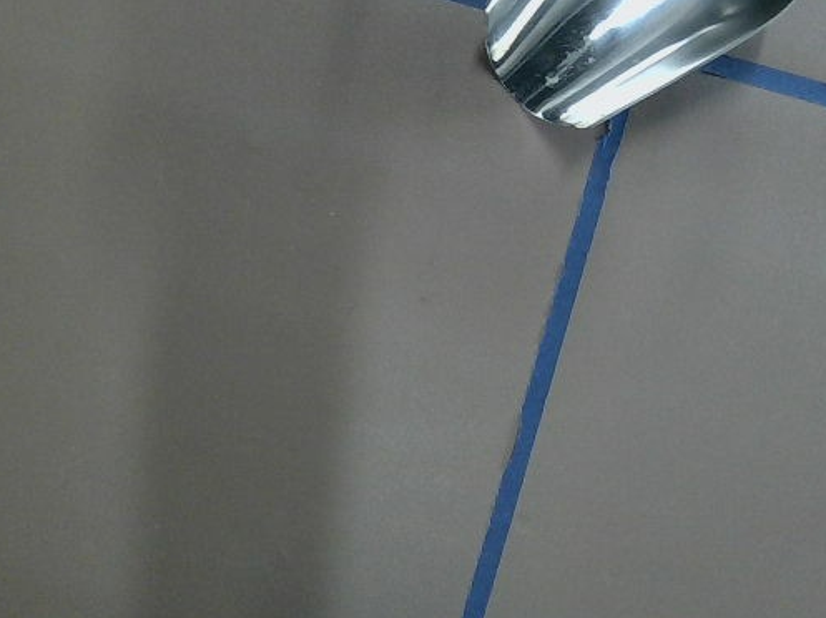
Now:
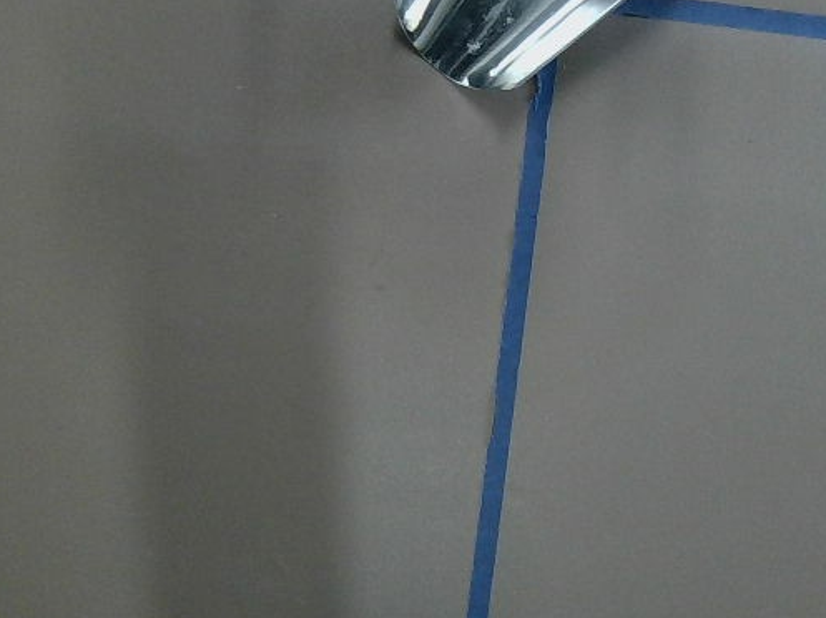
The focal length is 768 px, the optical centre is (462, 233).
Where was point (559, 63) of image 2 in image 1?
[633, 110]
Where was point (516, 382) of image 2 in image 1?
[541, 411]
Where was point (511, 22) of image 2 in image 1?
[593, 62]
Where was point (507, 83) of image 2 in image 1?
[582, 122]
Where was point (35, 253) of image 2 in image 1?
[95, 214]
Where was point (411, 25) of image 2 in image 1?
[496, 52]
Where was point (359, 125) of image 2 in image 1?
[429, 139]
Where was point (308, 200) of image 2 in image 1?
[368, 204]
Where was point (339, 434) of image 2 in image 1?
[362, 435]
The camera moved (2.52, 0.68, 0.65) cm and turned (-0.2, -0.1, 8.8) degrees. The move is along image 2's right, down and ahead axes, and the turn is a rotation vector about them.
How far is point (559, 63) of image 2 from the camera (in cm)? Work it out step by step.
In image 1: (633, 110)
Lens distortion: small
Corrected for the turn = (633, 110) rotated by (0.2, 0.1, -8.8) degrees = (613, 82)
Parallax in x = 613 - 559 = 54 px
Pixels from centre = 613 - 462 = 151 px
Depth = (focal length * move right - pixels from centre * move ahead) / parallax = (768 * 2.52 - 151 * 0.65) / 54 = (1935.36 - 98.15) / 54 = 1837.21 / 54 = 34.0 cm
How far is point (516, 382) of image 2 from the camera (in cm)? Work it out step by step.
In image 1: (541, 411)
Lens distortion: small
Corrected for the turn = (541, 411) rotated by (0.2, 0.1, -8.8) degrees = (568, 394)
Parallax in x = 568 - 516 = 52 px
Pixels from centre = 568 - 462 = 106 px
Depth = (focal length * move right - pixels from centre * move ahead) / parallax = (768 * 2.52 - 106 * 0.65) / 52 = (1935.36 - 68.9) / 52 = 1866.46 / 52 = 35.9 cm
